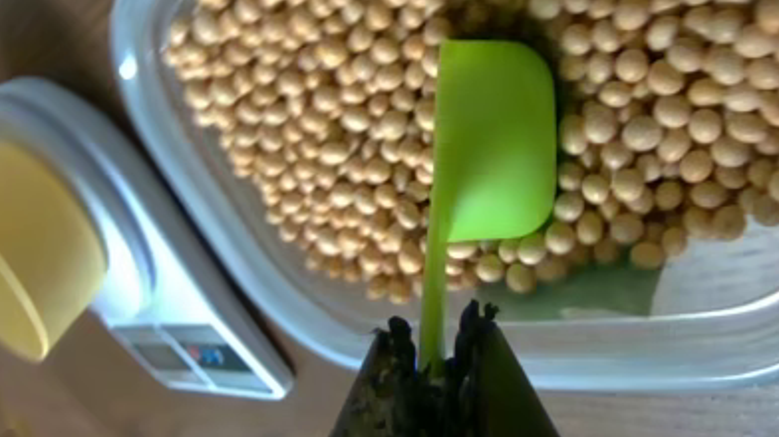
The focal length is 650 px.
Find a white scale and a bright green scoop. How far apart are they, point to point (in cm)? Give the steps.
White scale: at (167, 302), depth ≈ 35.6 cm
Bright green scoop: at (493, 98), depth ≈ 12.3 cm
Offset across the image ≈ 18.1 cm
Depth offset = 35.6 − 12.3 = 23.3 cm
Total distance = √(offset across the image² + depth offset²) = √(18.1² + 23.3²) = 29.5 cm
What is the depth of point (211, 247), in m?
0.34
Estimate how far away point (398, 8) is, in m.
0.14
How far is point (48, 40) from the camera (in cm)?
33.0
